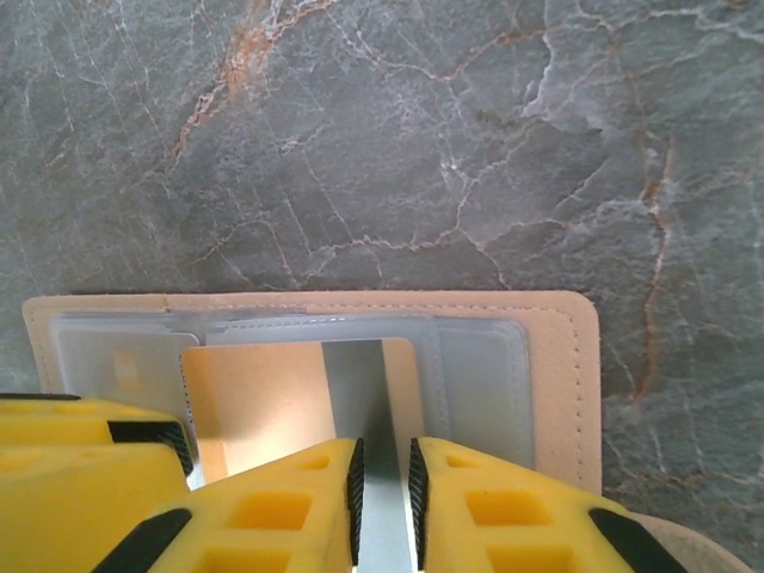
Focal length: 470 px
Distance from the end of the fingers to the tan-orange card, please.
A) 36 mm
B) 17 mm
A)
